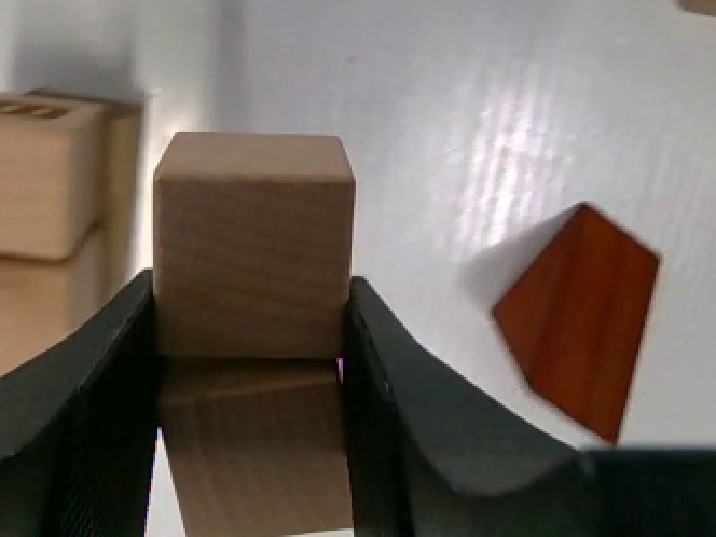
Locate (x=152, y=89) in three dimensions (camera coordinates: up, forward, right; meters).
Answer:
(0.047, 0.214, -0.054)

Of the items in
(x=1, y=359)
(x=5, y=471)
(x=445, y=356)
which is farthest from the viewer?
(x=445, y=356)

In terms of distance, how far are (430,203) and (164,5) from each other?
0.288ft

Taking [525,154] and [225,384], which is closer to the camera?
[225,384]

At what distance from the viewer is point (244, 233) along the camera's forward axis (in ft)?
0.406

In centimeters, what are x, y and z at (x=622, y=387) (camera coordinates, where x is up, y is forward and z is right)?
(-2.9, 22.2, 6.6)

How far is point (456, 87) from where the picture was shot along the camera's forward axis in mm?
220

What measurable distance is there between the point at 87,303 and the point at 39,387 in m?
0.114

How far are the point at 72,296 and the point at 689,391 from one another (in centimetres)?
17.8

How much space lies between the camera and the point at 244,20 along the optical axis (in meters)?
0.209

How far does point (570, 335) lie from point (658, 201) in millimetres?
48

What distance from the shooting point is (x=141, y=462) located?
0.403 ft

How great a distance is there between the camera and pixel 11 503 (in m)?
0.067

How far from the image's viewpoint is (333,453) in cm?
13.8

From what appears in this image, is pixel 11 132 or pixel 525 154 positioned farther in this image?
pixel 525 154

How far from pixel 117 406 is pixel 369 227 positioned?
0.136 metres

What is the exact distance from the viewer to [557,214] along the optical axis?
235 mm

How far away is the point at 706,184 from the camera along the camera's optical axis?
0.235 meters

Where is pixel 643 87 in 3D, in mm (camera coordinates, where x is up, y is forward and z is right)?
(48, 224, 74)

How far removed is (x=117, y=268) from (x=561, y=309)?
11.7 cm

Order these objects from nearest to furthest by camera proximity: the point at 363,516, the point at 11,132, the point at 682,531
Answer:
1. the point at 682,531
2. the point at 363,516
3. the point at 11,132

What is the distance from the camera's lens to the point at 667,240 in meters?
0.240

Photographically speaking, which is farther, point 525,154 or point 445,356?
point 445,356
